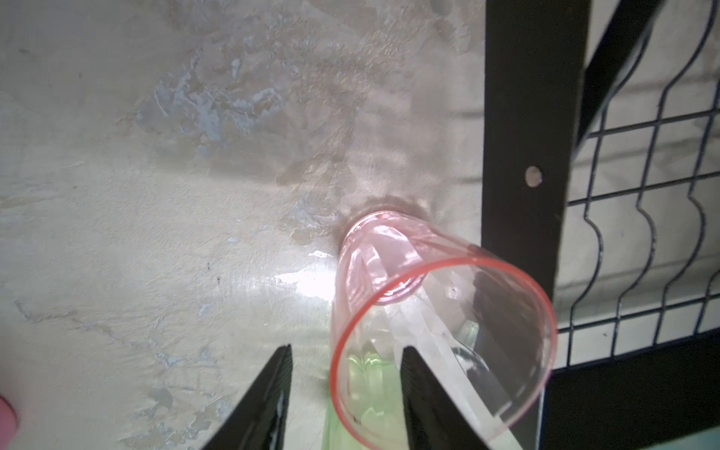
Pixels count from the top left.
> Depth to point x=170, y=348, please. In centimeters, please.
17.7 centimeters
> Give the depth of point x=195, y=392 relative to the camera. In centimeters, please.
18.9 centimeters
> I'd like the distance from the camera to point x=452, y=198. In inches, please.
6.6 inches
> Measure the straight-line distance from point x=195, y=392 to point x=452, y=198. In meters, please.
0.230 meters
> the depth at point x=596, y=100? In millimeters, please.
82 millimeters
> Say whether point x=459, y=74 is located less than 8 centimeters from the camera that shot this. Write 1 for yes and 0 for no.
0
